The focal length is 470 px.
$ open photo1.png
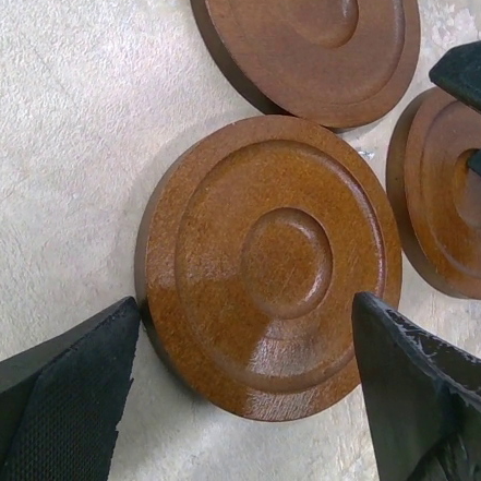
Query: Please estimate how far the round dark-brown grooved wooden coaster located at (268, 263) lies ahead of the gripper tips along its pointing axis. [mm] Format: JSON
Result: {"estimate_mm": 22}
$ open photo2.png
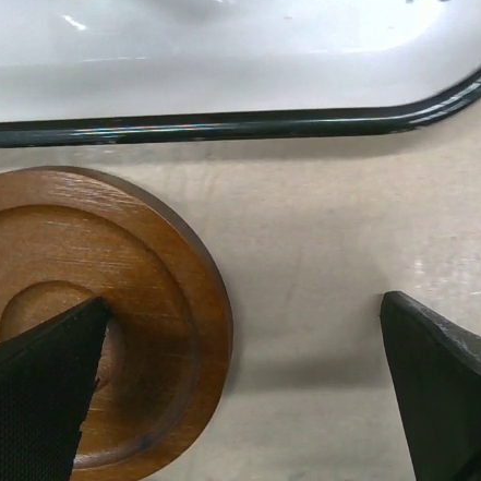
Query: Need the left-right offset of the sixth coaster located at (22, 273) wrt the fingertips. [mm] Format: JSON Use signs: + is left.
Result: {"left_mm": 71}
